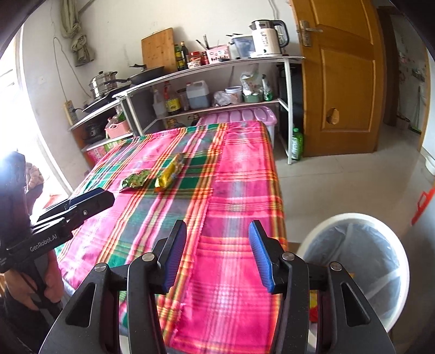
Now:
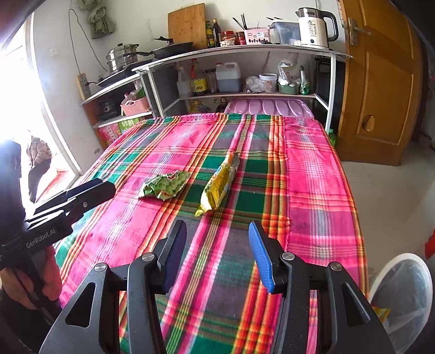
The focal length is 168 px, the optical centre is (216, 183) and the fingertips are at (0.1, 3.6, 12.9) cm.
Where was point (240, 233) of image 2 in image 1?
[179, 201]
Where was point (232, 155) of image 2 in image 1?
[180, 156]
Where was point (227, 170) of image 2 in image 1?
[173, 164]
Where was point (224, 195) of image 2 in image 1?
[171, 180]
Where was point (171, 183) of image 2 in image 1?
[139, 177]
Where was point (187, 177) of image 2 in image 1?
[150, 173]
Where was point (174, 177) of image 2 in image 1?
[140, 173]
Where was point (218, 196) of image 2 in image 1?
[166, 180]
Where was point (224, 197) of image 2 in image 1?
[171, 181]
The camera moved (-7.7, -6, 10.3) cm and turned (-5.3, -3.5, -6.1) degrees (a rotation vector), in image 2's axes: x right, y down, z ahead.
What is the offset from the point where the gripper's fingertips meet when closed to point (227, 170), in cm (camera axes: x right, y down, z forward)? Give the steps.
Same point in image 1: (173, 164)
Lens distortion: small
With the camera's turn undone = (173, 164) rotated by (5.3, 3.5, 6.1) degrees = (186, 144)
Parallax in x = 186 - 227 = -41 px
Pixels from centre = 186 - 216 = -30 px
Depth = (focal length × move right - pixels from centre × move ahead) / parallax = (168 × (-7.7) - (-30) × 10.3) / (-41) = (-1293.6 - (-309)) / (-41) = -984.6 / (-41) = 24.0 cm
Right of the camera = (x - centre x) × depth / focal length = (227 - 216) × 24.0 / 168 = 1.6 cm
Down from the camera = (y - centre y) × depth / focal length = (170 - 183) × 24.0 / 168 = -1.9 cm
From the fingertips = (right, down, depth) - fingertips = (1.6, -1.9, 24.0) - (0.1, 3.6, 12.9) = (1.5, -5.5, 11.1) cm
Would the fingertips close on that exact spot? no
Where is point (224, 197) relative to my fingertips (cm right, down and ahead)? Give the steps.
Same point in image 1: (171, 181)
Lens distortion: small
With the camera's turn undone = (171, 181) rotated by (5.3, 3.5, 6.1) degrees = (183, 161)
Parallax in x = 183 - 224 = -41 px
Pixels from centre = 183 - 216 = -33 px
Depth = (focal length × move right - pixels from centre × move ahead) / parallax = (168 × (-7.7) - (-33) × 10.3) / (-41) = (-1293.6 - (-339.9)) / (-41) = -953.7 / (-41) = 23.3 cm
Right of the camera = (x - centre x) × depth / focal length = (224 - 216) × 23.3 / 168 = 1.1 cm
Down from the camera = (y - centre y) × depth / focal length = (197 - 183) × 23.3 / 168 = 1.9 cm
From the fingertips = (right, down, depth) - fingertips = (1.1, 1.9, 23.3) - (0.1, 3.6, 12.9) = (1.0, -1.7, 10.4) cm
Would the fingertips close on that exact spot? no
